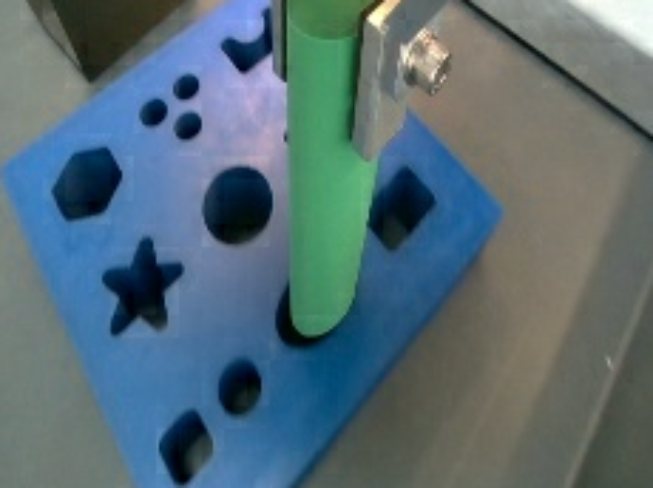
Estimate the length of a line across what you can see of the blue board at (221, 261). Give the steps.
Real size ≈ 23.2 cm
Edge pixels: (74, 114), (361, 401)
Size in pixels = √((361 − 74)² + (401 − 114)²) = 406 px
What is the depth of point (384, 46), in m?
0.110
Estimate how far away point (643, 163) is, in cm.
34.5
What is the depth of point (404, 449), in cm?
26.4
